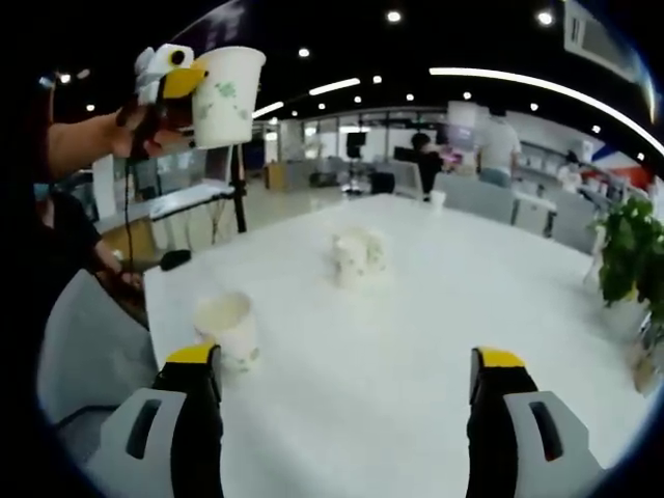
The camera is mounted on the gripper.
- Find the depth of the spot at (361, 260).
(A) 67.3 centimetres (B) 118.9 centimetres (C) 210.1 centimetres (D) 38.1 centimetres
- D
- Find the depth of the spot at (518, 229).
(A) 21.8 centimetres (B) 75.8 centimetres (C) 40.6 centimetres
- B
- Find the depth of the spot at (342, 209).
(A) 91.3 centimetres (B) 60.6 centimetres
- A
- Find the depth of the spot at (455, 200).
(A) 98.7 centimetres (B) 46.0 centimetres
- A
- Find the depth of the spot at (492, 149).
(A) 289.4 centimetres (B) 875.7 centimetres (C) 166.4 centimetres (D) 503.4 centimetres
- C
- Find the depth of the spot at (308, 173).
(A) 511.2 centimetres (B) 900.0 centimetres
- A
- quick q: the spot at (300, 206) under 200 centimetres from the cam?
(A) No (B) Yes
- A
